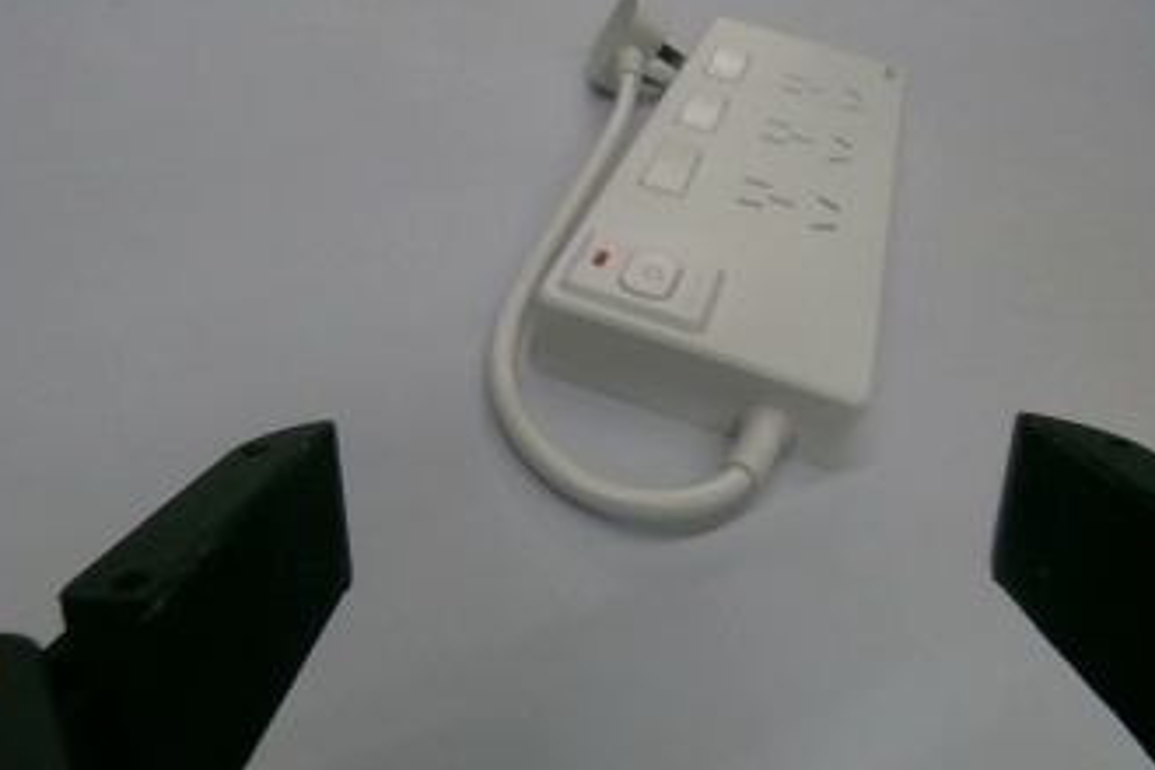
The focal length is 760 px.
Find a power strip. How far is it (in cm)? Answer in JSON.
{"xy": [708, 295], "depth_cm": 19.4}
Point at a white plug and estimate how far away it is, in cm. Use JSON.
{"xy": [635, 29], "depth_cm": 29.7}
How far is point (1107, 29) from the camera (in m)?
0.469
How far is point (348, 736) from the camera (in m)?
0.137
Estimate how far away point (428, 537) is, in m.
0.167
